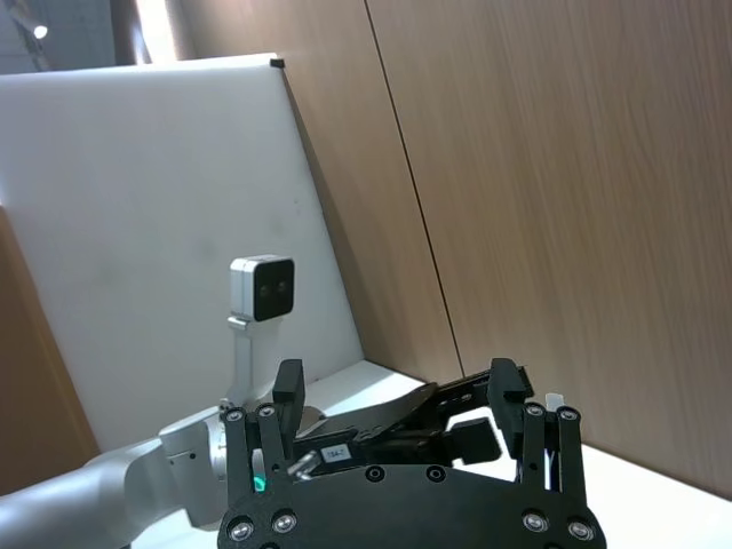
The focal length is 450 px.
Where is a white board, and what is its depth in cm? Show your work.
Location: (149, 176)
Edges: (31, 270), (313, 188)
Apparent span = √((313 − 31)² + (270 − 188)²) = 294 px
True span ≈ 53.9 cm
Distance = focal length × true span / apparent span = 450 × 53.9 / 294 = 82.5 cm
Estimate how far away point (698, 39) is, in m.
0.315
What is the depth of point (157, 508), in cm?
36.7
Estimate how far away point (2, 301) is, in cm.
73.3
